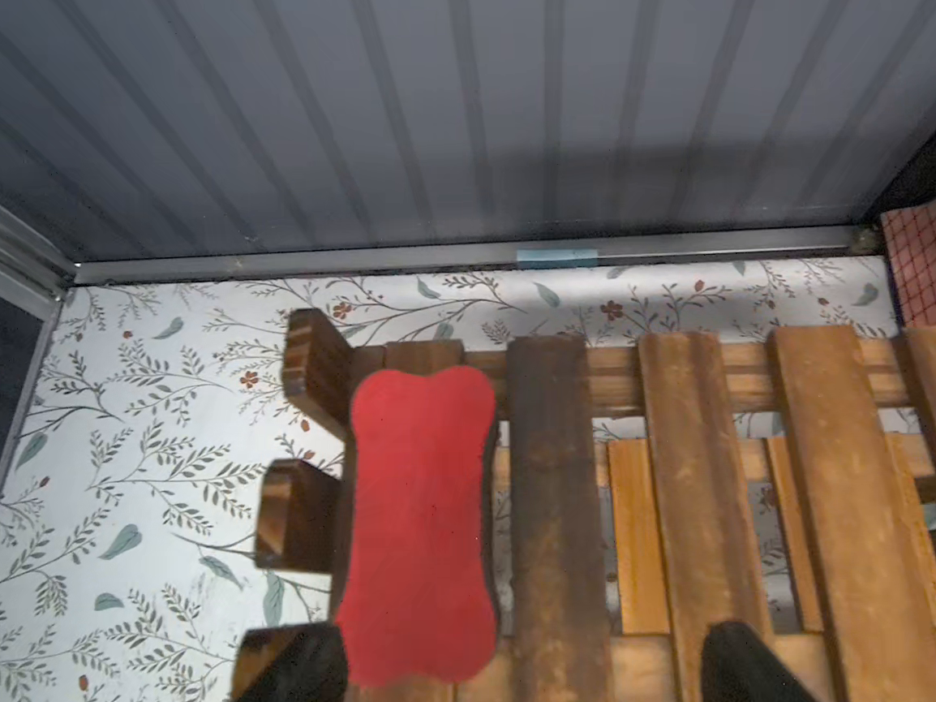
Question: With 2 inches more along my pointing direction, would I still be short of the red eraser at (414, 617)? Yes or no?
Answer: No.

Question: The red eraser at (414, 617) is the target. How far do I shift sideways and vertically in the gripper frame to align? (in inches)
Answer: Left 0.9 inches, down 1.0 inches.

